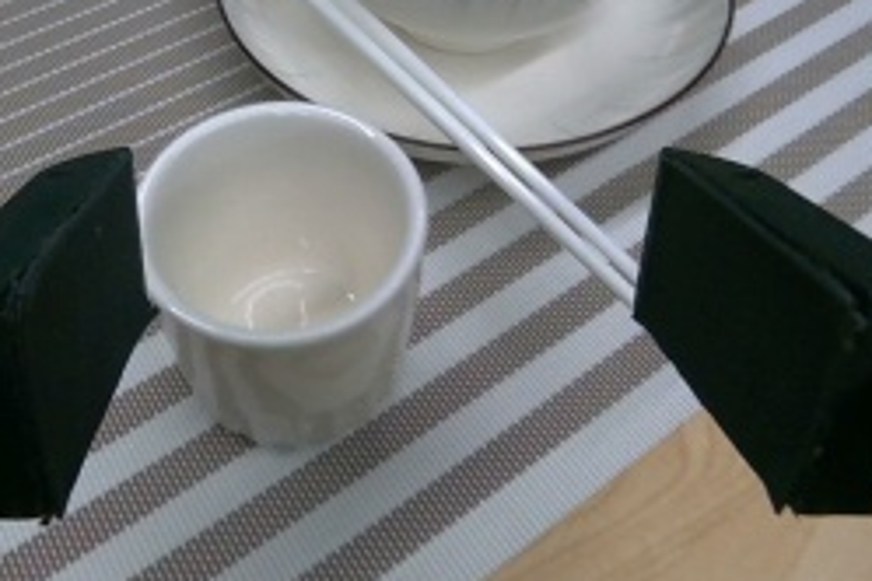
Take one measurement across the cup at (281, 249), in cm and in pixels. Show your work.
Real size ≈ 8.7 cm
Endpoints: (281, 103), (281, 446)
Size in pixels = 446 − 103 = 343 px
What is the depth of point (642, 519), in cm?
19.2
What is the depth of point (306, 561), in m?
0.187
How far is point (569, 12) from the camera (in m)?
0.235
